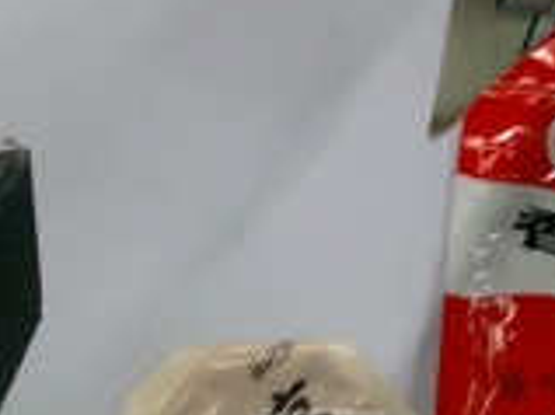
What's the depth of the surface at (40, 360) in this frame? Around 25 centimetres.
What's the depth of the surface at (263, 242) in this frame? Around 29 centimetres.
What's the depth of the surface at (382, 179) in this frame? Around 30 centimetres.
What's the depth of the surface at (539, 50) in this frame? Around 34 centimetres.
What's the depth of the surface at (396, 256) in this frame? Around 28 centimetres.
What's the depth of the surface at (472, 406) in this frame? Around 24 centimetres.
